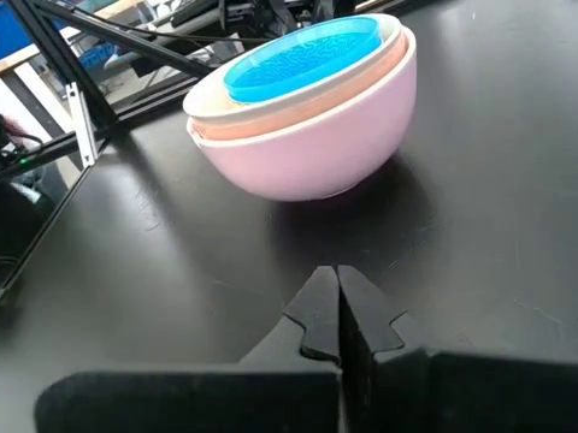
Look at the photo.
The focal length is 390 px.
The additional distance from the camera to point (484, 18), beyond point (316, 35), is 7.2 inches.
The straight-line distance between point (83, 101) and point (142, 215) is 13.9 inches.
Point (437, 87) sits 17.5 inches from the camera.
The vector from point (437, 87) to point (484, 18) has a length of 8.0 inches.
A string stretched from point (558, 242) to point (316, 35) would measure 10.6 inches.
